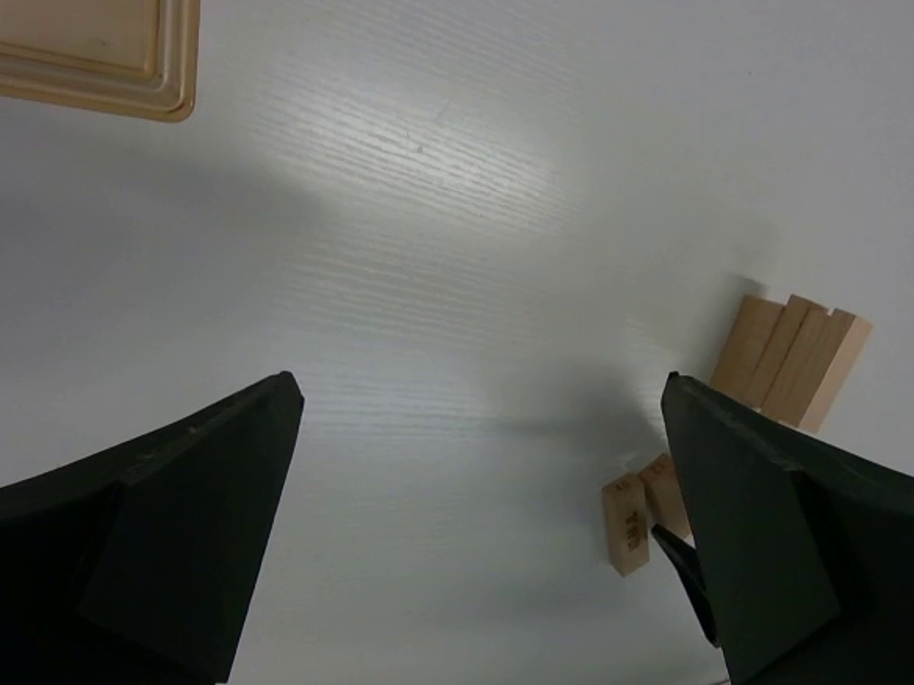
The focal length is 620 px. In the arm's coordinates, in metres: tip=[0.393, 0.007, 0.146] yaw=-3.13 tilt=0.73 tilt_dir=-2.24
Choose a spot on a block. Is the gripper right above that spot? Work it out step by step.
Block: pixel (622, 496)
Spot straight below the gripper: (329, 266)
Gap right in the picture: about 0.172 m
Gap up in the picture: about -0.176 m
Picture right, in the arm's axes = (cos(yaw), sin(yaw)) = (cos(-3.13), sin(-3.13)) = (-1.000, -0.012)
Picture up, in the arm's axes = (-sin(yaw), cos(yaw)) = (0.012, -1.000)
Move = gap right * picture right + gap up * picture up = 0.172 * (-1.000, -0.012) + (-0.176) * (0.012, -1.000) = (-0.174, 0.174) m
Goal = tip + move = (0.393, 0.007) + (-0.174, 0.174) = (0.219, 0.181) m
Length of the move = sqrt((-0.174)^2 + 0.174^2) = 0.246 m
Lined up (within 0.02 m)? 0.246 >= 0.02, so no
